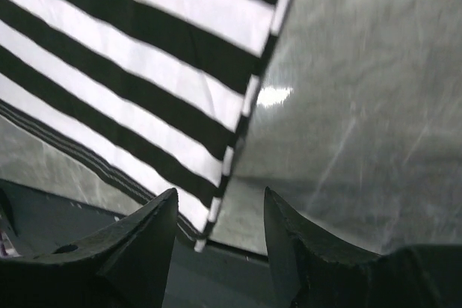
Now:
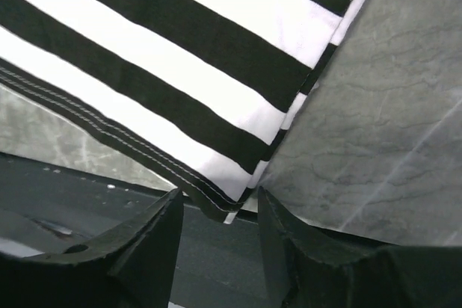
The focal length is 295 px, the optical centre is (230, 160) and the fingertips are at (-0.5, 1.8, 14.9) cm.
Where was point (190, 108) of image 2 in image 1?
[163, 158]
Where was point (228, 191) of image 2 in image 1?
[194, 222]
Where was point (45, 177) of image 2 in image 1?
[70, 211]
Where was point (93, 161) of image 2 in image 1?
[104, 198]
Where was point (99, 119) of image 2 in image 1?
[105, 166]
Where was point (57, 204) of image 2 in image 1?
[79, 234]
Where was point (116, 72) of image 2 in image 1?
[115, 131]
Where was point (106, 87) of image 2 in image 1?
[109, 142]
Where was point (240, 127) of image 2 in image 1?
[196, 172]
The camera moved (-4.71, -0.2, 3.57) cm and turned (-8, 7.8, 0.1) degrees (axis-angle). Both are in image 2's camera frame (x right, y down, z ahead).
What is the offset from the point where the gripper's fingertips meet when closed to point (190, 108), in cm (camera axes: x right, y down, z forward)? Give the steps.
Match in image 1: (163, 158)
Lens distortion: small
Corrected for the turn = (163, 158) rotated by (8, -7.8, -0.1) degrees = (118, 116)
Parallax in x = 118 - 190 = -72 px
Pixels from centre = 118 - 230 = -112 px
Depth = (focal length * move right - pixels from centre * move ahead) / parallax = (295 * (-4.71) - (-112) * 3.57) / (-72) = (-1389.45 - (-399.84)) / (-72) = -989.61 / (-72) = 13.7 cm
Right of the camera = (x - centre x) * depth / focal length = (190 - 230) * 13.7 / 295 = -1.9 cm
Down from the camera = (y - centre y) * depth / focal length = (108 - 160) * 13.7 / 295 = -2.4 cm
From the fingertips = (right, down, depth) - fingertips = (-1.9, -2.4, 13.7) - (-0.5, 1.8, 14.9) = (-1.4, -4.2, -1.2) cm
Is that point where the fingertips would close? no
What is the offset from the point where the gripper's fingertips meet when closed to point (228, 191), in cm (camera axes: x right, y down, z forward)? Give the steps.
Match in image 1: (194, 222)
Lens distortion: small
Corrected for the turn = (194, 222) rotated by (8, -7.8, -0.1) degrees = (153, 181)
Parallax in x = 153 - 228 = -75 px
Pixels from centre = 153 - 230 = -77 px
Depth = (focal length * move right - pixels from centre * move ahead) / parallax = (295 * (-4.71) - (-77) * 3.57) / (-75) = (-1389.45 - (-274.89)) / (-75) = -1114.56 / (-75) = 14.9 cm
Right of the camera = (x - centre x) * depth / focal length = (228 - 230) * 14.9 / 295 = -0.1 cm
Down from the camera = (y - centre y) * depth / focal length = (191 - 160) * 14.9 / 295 = 1.6 cm
From the fingertips = (right, down, depth) - fingertips = (-0.1, 1.6, 14.9) - (-0.5, 1.8, 14.9) = (0.4, -0.2, 0.0) cm
Is that point where the fingertips would close? yes
